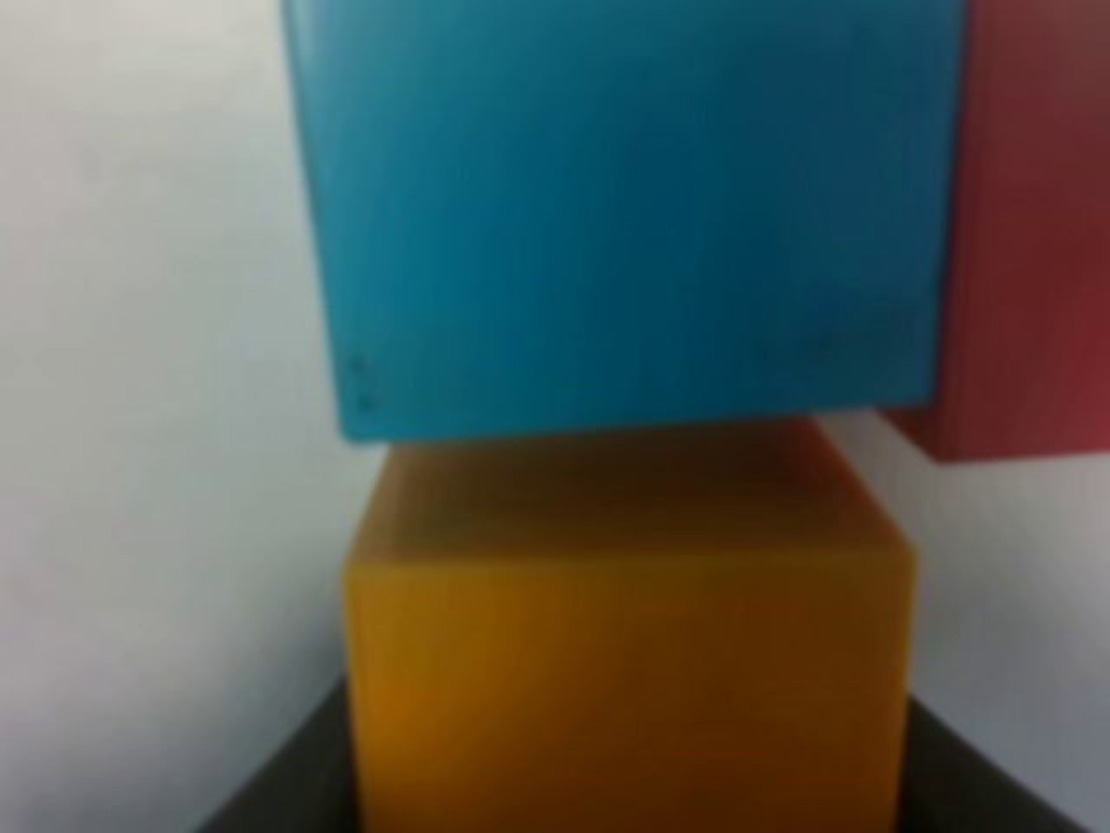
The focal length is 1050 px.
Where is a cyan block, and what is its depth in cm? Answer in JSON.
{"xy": [625, 207], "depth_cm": 7.2}
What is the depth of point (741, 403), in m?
0.077
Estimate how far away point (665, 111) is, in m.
0.070
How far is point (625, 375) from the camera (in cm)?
7.6
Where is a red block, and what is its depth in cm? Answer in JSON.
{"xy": [1024, 226], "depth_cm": 7.3}
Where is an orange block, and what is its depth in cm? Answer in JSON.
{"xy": [625, 677], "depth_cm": 8.8}
